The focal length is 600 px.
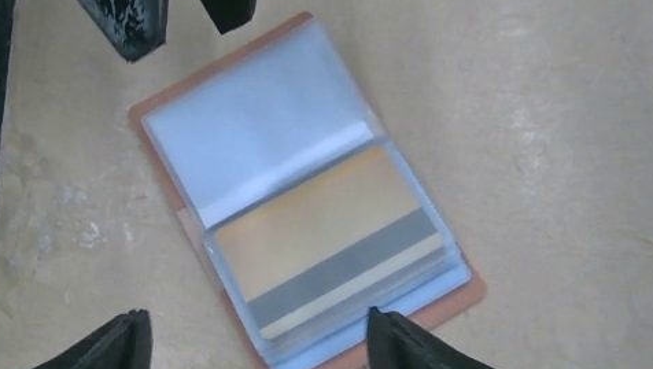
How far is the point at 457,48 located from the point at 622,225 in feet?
0.363

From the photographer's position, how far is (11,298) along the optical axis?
272mm

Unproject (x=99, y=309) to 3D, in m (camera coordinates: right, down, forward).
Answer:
(-0.107, 0.059, 0.269)

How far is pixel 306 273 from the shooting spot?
0.255 metres

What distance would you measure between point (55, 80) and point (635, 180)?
0.289 m

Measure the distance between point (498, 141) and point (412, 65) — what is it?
5.6 cm

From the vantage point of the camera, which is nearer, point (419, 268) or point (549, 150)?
point (419, 268)

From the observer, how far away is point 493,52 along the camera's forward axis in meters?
0.300

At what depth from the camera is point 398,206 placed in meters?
0.262

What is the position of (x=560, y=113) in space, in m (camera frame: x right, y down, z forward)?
(0.108, -0.033, 0.289)

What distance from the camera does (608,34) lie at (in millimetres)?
301

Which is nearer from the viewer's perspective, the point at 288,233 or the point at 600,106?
the point at 288,233

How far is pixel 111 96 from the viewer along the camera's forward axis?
30.1cm

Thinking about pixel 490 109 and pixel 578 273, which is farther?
pixel 490 109

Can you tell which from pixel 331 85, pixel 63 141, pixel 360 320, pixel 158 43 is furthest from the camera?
pixel 63 141

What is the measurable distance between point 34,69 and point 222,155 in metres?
0.127

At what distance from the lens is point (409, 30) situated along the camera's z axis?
305mm

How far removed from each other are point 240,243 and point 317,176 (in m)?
0.046

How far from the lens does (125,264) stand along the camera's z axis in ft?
0.903

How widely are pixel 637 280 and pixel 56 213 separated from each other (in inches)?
10.54

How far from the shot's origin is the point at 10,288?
0.273 metres

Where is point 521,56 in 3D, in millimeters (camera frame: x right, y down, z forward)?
(93, -62, 299)

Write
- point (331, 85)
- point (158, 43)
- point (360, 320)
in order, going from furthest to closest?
point (331, 85), point (360, 320), point (158, 43)
